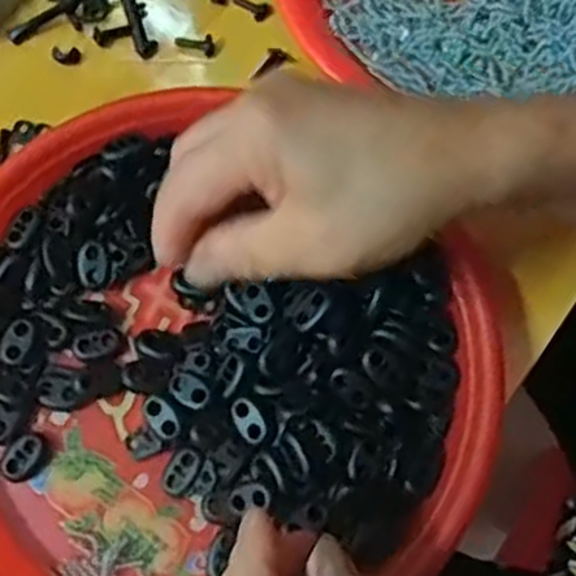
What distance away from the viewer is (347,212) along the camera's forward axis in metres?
0.283

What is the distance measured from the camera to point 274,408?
0.368 metres

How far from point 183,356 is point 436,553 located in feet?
0.417

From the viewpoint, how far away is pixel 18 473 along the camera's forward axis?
0.373 meters

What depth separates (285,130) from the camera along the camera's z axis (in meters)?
0.279

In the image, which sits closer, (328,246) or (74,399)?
(328,246)

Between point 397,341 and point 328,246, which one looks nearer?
point 328,246

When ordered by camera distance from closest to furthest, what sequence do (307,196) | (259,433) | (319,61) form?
(307,196)
(259,433)
(319,61)

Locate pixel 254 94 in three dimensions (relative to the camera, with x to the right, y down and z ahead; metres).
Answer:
(-0.011, -0.062, 0.286)

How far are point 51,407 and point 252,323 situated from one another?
9.1 cm

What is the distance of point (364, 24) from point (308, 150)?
183 millimetres

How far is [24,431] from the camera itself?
15.03 inches

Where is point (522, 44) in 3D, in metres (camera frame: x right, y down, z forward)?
(0.113, -0.117, 0.431)

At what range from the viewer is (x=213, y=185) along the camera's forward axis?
0.298 metres

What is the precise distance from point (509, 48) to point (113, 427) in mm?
254

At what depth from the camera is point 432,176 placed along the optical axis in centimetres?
28.1

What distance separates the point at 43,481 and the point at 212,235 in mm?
138

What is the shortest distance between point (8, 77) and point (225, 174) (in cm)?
18.7

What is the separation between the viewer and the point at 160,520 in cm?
37.7

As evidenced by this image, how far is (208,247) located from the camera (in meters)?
0.316

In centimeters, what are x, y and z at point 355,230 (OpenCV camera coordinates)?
(2.1, -1.8, 28.5)

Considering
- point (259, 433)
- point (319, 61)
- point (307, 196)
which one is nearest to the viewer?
point (307, 196)

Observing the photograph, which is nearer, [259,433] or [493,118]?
[493,118]
